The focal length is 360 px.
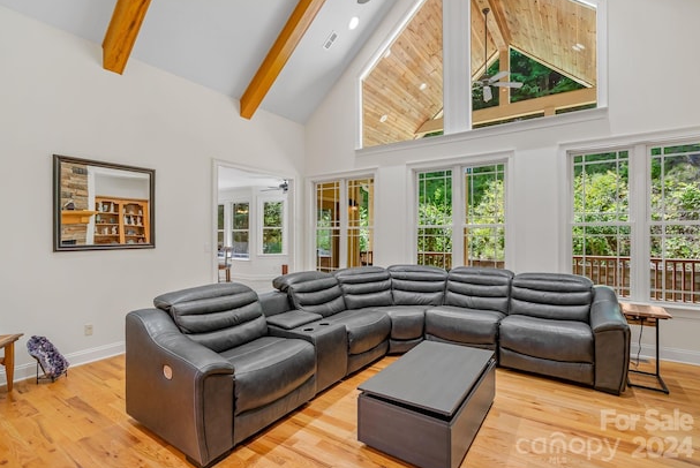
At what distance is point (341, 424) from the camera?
100 inches

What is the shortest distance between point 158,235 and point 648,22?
20.0 ft

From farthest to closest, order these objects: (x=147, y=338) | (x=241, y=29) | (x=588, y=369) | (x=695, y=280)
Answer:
(x=241, y=29) > (x=695, y=280) > (x=588, y=369) > (x=147, y=338)

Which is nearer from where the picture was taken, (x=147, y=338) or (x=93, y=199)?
(x=147, y=338)

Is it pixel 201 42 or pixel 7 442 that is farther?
pixel 201 42

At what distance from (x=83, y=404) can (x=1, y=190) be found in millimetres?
2057

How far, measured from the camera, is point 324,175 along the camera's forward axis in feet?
20.9

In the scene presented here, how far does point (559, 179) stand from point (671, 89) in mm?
1340

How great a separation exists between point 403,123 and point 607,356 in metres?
4.10

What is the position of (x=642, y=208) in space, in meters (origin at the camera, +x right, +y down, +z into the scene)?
(3.24, -0.29, 3.93)

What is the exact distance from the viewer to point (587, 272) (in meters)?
4.30

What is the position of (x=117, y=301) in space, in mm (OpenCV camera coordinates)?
(-2616, 756, 4002)

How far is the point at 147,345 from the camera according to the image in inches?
90.8

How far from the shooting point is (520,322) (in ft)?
11.5

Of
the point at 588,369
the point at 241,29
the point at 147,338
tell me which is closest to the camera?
the point at 147,338

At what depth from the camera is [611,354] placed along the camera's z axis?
3.01 m

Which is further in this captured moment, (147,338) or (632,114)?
(632,114)

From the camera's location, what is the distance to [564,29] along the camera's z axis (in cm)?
455

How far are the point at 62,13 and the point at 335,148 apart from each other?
3854 mm

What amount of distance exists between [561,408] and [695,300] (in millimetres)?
2364

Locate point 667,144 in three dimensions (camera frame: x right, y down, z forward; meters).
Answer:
(3.43, -0.97, 3.83)

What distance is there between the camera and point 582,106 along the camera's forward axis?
433cm

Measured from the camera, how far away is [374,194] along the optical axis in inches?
229
